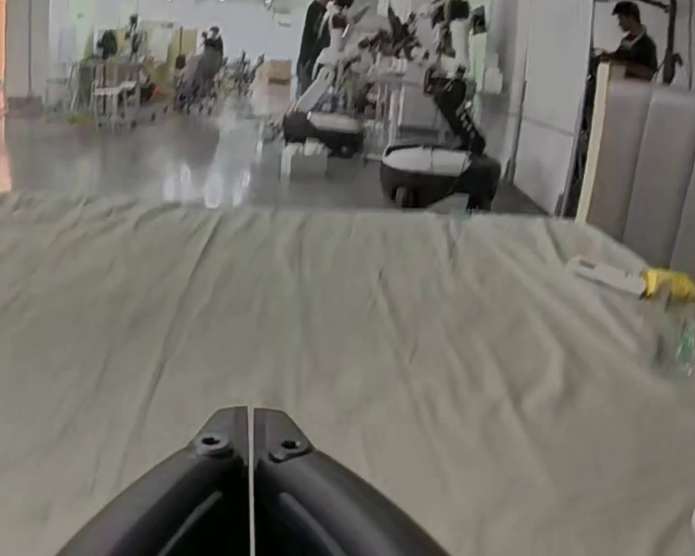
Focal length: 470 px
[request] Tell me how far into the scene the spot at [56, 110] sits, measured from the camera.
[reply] 5445 millimetres
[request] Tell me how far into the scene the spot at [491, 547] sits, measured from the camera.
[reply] 317 millimetres
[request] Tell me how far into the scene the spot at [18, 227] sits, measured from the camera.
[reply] 709 millimetres
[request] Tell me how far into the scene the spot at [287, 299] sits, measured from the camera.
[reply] 624 millimetres
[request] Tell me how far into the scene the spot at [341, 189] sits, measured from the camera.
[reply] 3144 millimetres
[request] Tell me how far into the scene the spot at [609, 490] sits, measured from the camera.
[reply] 365 millimetres
